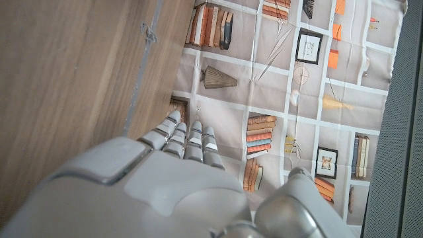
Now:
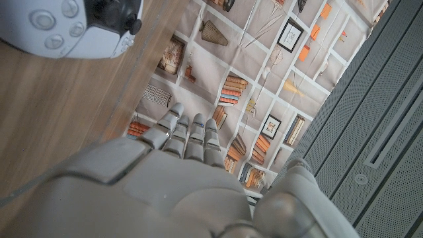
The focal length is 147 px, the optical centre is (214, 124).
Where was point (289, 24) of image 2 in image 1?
[302, 36]
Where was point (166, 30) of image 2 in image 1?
[161, 94]
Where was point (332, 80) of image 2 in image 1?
[383, 76]
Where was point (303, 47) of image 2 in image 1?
[329, 53]
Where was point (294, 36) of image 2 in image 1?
[314, 45]
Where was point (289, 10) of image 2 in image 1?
[297, 21]
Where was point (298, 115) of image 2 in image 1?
[357, 134]
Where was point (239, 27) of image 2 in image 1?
[245, 60]
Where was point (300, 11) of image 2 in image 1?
[310, 17]
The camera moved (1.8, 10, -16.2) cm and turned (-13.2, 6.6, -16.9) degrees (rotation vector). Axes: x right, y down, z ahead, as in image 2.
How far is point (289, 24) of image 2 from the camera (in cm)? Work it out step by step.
Match in image 1: (302, 36)
Lens distortion: small, but non-square pixels can throw off triangulation
Depth by eye ≈ 68.5 cm
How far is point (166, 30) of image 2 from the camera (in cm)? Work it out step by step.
Match in image 1: (161, 94)
Lens distortion: small, but non-square pixels can throw off triangulation
Depth by eye ≈ 49.6 cm
